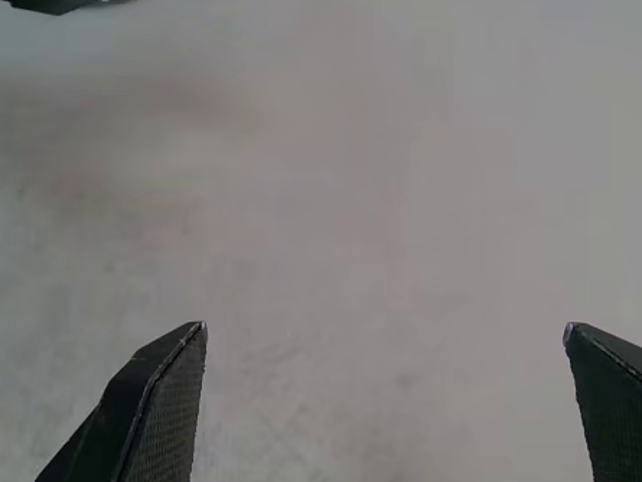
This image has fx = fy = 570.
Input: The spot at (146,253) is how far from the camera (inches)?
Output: 9 inches
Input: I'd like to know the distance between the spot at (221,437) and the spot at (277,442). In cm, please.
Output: 2 centimetres
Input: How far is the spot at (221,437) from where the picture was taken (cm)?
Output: 17 centimetres
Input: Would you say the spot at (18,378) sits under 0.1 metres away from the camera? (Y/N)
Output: N
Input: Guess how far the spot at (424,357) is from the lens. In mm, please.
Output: 181 millimetres
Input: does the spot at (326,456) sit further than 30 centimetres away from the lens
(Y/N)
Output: N
